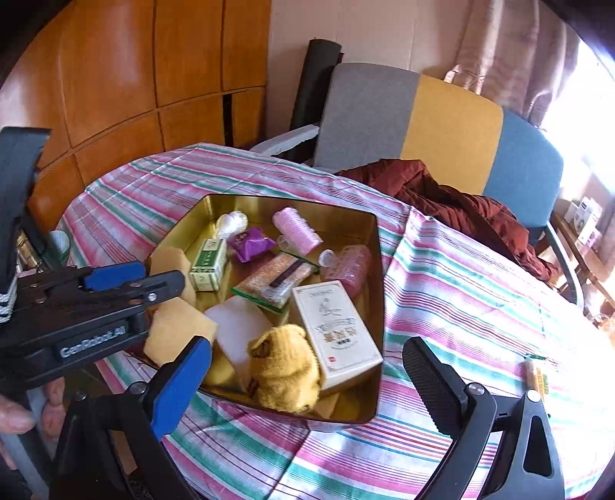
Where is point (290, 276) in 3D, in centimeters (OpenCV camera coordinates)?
(-1.8, 0.8, 26.7)

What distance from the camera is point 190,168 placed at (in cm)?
54.5

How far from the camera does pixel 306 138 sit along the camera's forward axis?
34.67 inches

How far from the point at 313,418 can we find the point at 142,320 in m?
0.129

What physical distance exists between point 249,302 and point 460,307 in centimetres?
28.8

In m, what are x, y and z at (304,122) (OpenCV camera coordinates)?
(-0.011, -0.723, 1.000)

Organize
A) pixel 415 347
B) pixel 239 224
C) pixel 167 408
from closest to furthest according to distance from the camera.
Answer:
pixel 167 408, pixel 415 347, pixel 239 224

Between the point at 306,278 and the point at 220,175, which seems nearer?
the point at 306,278

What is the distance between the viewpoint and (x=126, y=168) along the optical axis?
1.879 feet

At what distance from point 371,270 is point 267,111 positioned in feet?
4.677

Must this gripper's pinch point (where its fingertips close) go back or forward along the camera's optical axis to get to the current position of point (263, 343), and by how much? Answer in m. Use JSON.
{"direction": "forward", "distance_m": 0.032}

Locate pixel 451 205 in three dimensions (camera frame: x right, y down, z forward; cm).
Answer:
(37.1, -16.3, 50.8)

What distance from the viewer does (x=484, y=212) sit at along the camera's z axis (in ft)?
1.546

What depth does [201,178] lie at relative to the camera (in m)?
0.502

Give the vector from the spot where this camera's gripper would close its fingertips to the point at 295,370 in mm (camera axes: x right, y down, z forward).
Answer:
(-9, 33, 25)

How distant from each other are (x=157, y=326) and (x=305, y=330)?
13.1 cm

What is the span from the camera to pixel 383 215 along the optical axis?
16.47 inches

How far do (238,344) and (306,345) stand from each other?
7.9 centimetres

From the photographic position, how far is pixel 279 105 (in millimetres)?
1188

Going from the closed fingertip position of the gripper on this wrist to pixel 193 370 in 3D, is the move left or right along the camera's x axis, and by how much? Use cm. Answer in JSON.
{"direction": "left", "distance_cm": 5.0}

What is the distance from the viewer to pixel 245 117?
1090mm

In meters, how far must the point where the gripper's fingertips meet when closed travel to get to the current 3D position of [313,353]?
0.058

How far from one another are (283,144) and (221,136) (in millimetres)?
530

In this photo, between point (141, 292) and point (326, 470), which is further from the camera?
point (326, 470)

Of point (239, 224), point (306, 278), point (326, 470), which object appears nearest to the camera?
point (326, 470)

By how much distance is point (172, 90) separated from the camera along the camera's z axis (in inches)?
25.13

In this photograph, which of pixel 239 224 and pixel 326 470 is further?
pixel 239 224
